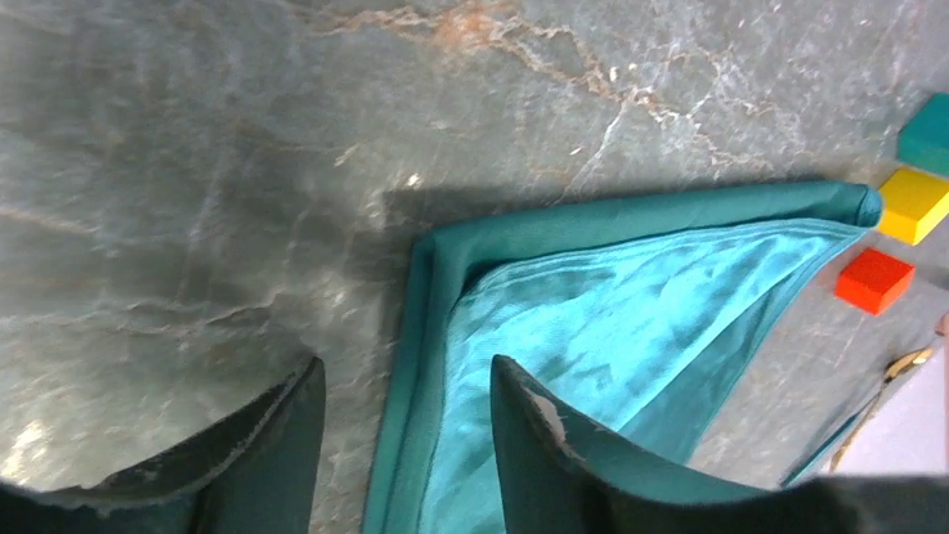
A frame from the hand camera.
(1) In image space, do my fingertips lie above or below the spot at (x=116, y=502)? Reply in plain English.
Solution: The fingertips appear above the spot at (x=116, y=502) in the picture.
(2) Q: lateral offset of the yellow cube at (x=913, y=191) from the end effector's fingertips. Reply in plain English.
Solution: 257 millimeters to the right, approximately.
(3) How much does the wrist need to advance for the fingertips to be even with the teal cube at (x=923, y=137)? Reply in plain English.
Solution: About 141 millimeters along the axis.
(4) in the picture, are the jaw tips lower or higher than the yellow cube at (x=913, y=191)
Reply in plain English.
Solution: In the picture, the jaw tips appear lower than the yellow cube at (x=913, y=191).
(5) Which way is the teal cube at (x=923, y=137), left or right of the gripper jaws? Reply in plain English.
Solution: The teal cube at (x=923, y=137)? right.
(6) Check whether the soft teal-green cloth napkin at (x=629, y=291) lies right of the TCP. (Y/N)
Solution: Y.
